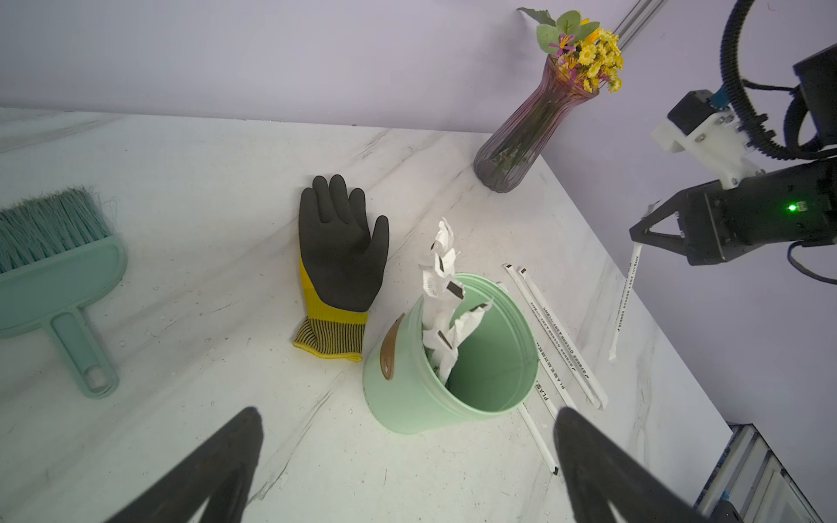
Prompt: What's the fingertip-to-target distance if the target is the mint-green storage container at pixel x=408, y=404? Use a full sentence.
Response: Measured at the fingertips, my distance to the mint-green storage container at pixel x=408, y=404 is 0.157 meters.

Prompt: How much lateral travel brings the tool tip in line with the black-and-yellow glove at pixel x=338, y=253? Use a full sentence.
Response: Lining my fingers up with the black-and-yellow glove at pixel x=338, y=253 takes a sideways move of 0.091 meters left.

Prompt: How far is the black-and-yellow glove at pixel x=338, y=253 beyond where the jaws currently end, along the gripper axis? Use a full sentence.
Response: The along-axis distance from the fingertips to the black-and-yellow glove at pixel x=338, y=253 works out to 0.270 meters.

